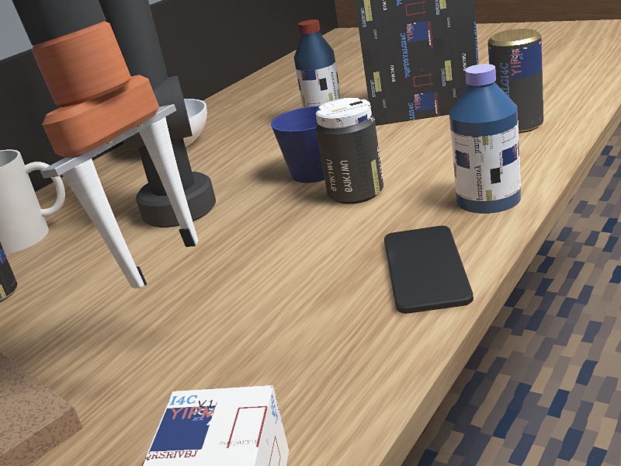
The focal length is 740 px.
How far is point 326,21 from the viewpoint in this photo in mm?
1667

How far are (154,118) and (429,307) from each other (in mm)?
283

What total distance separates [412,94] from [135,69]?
411 millimetres

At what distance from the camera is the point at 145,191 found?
3.019 ft

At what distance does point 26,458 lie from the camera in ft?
1.839

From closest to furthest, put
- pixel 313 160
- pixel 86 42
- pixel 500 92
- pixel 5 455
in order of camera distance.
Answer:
pixel 86 42, pixel 5 455, pixel 500 92, pixel 313 160

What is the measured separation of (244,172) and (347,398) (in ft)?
1.666

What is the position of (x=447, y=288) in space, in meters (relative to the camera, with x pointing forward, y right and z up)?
(0.665, 0.123, -0.050)

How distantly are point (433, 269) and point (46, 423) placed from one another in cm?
36.0

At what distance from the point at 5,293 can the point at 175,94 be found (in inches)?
11.30

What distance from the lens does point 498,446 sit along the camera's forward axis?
1440 mm

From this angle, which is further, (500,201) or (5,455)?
(500,201)

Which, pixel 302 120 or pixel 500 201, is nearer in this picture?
pixel 500 201

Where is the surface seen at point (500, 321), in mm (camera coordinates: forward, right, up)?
(1793, 459, -213)

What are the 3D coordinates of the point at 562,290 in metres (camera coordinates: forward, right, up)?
(1.862, 0.632, -0.143)

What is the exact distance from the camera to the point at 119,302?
0.759 metres

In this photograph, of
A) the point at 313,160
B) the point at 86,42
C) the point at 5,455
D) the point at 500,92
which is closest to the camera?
the point at 86,42

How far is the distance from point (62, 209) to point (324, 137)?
0.401 meters

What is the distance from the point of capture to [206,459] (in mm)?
449

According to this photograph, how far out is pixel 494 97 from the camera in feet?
2.460

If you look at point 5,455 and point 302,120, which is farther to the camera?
point 302,120

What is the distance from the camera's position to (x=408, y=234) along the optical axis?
764mm

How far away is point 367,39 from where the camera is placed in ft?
3.378
